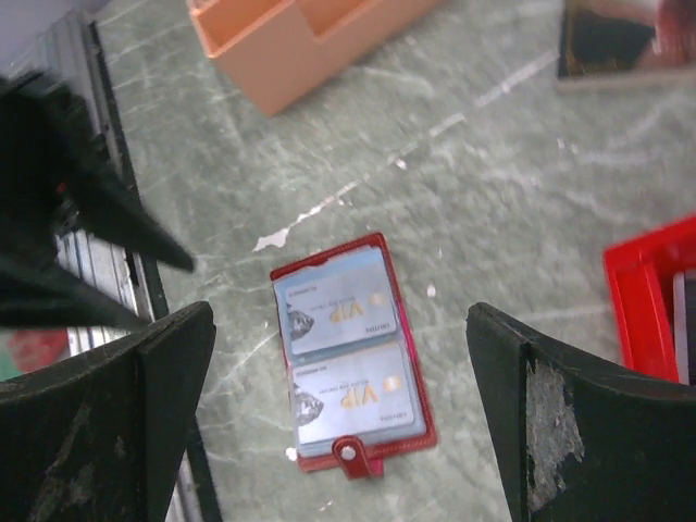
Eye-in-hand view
> To drag the small red bin at (642, 266) away from the centre of the photo, which way should it be pulled, left or right? Return JSON.
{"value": "right"}
> Does the right side of the frame lie nearer to the small red bin at (642, 266) than the left side does? Return JSON.
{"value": "yes"}
